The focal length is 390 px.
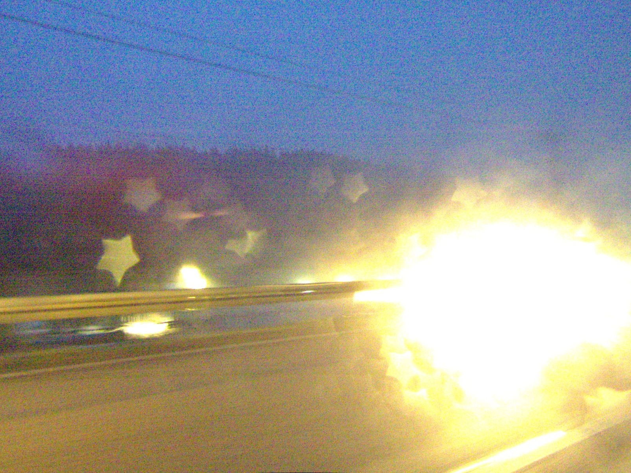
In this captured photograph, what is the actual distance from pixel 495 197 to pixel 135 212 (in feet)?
61.3

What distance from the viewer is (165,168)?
2134cm

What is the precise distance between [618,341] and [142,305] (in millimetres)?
7109

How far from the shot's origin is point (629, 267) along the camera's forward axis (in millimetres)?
5853

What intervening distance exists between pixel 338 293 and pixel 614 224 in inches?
186

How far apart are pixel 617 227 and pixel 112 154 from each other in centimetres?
2340

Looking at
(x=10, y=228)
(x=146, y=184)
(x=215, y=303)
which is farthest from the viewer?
(x=146, y=184)

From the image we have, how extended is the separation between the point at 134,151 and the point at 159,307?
59.4 ft

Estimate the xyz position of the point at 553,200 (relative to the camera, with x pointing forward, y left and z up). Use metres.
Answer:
(18.45, -11.08, 1.59)

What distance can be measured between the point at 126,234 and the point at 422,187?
18.1 metres

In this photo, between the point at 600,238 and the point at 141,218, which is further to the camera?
the point at 141,218

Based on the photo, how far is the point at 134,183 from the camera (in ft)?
72.2

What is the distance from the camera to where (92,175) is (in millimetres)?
19387

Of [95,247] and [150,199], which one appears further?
[95,247]

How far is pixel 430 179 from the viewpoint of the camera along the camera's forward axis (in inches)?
390

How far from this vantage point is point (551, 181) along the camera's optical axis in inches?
731

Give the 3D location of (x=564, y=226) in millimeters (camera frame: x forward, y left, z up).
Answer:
(6795, -4281, 157)

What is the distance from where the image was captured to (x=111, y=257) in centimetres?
2484

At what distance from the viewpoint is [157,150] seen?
21.8 meters

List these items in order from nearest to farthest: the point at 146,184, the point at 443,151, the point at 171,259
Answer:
1. the point at 443,151
2. the point at 146,184
3. the point at 171,259

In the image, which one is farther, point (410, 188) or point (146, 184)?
point (146, 184)

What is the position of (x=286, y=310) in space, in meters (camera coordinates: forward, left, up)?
(27.71, 2.12, -5.06)

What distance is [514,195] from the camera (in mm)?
9235
